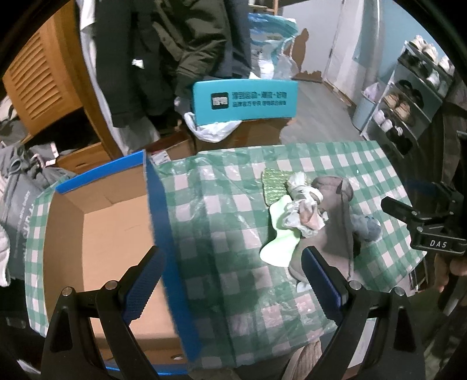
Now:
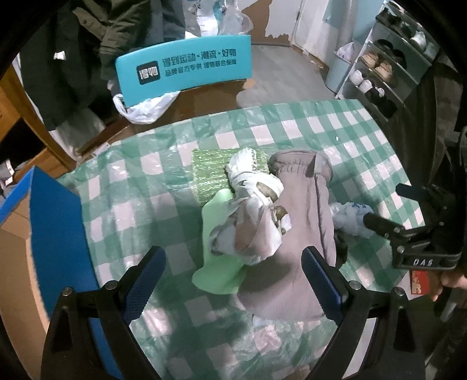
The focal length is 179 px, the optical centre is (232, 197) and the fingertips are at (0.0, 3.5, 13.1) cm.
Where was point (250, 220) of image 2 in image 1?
[308, 210]
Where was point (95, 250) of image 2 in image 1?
[177, 228]
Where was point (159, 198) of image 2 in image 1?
[239, 196]
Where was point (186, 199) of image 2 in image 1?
[257, 200]
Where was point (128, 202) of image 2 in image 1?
[216, 195]
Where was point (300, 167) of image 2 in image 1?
[332, 187]
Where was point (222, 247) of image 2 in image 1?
[291, 223]
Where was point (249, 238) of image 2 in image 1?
[307, 219]
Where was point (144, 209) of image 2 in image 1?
[227, 202]
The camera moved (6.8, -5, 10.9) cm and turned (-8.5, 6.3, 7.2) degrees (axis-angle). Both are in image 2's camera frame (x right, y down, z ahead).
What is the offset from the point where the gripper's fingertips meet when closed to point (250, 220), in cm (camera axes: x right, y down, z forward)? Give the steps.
Match in image 1: (308, 210)
Lens distortion: small
Without the rotation = (308, 210) rotated by (8.5, -6.3, -7.2) degrees = (285, 175)
Shift in y = 175 - 220 = -45 px
Pixels from centre = 175 - 197 = -22 px
Depth = (focal length * move down - pixels from centre * move ahead) / shift = (179 * (-5) - (-22) * 10.9) / (-45) = (-895 - (-239.8)) / (-45) = -655.2 / (-45) = 14.6 cm
Right of the camera = (x - centre x) * depth / focal length = (250 - 232) * 14.6 / 179 = 1.5 cm
Down from the camera = (y - centre y) * depth / focal length = (220 - 197) * 14.6 / 179 = 1.9 cm
From the fingertips = (right, down, depth) - fingertips = (1.5, 1.9, 14.6) - (0.0, 3.5, 13.1) = (1.5, -1.6, 1.5) cm
Is that point where the fingertips would close? no
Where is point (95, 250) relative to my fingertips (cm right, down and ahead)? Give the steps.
Match in image 1: (177, 228)
Lens distortion: too large to triangulate
Depth: about 18.6 cm
Right of the camera: about -19.1 cm
Down from the camera: about 7.4 cm
From the fingertips = (right, down, depth) - fingertips = (-19.1, 7.4, 18.6) - (0.0, 3.5, 13.1) = (-19.1, 3.9, 5.5) cm
Is that point where the fingertips would close? no
